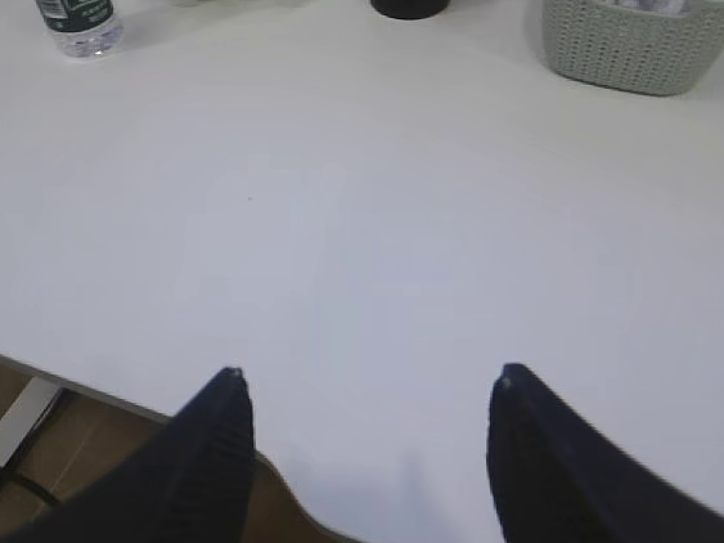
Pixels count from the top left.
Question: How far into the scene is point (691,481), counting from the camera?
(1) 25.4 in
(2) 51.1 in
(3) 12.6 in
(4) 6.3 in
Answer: (3) 12.6 in

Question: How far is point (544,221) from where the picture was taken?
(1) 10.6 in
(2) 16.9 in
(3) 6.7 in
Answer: (2) 16.9 in

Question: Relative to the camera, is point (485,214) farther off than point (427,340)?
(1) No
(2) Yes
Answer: (2) Yes

